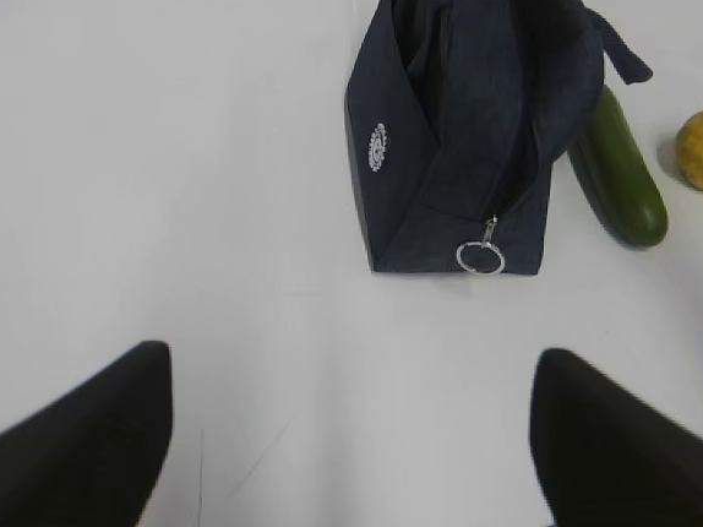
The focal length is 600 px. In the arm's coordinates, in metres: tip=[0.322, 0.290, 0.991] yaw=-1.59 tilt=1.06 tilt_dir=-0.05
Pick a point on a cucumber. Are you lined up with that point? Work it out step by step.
Cucumber: pixel (626, 193)
Where the gripper would land if it went straight down: below the image
Offset right in the image ~ 0.169 m
Offset up in the image ~ 0.185 m
Image right, in the arm's axes = (cos(yaw), sin(yaw)) = (cos(-1.59), sin(-1.59)) = (-0.019, -1.000)
Image up, in the arm's axes = (-sin(yaw), cos(yaw)) = (1.000, -0.019)
Move = offset right * image right + offset up * image up = 0.169 * (-0.019, -1.000) + 0.185 * (1.000, -0.019) = (0.182, -0.173) m
Goal = tip + move = (0.322, 0.290) + (0.182, -0.173) = (0.504, 0.117) m
Distance to move = sqrt(0.182**2 + (-0.173)**2) = 0.251 m
Lined up (within 0.02 m)? 0.251 >= 0.02, so no
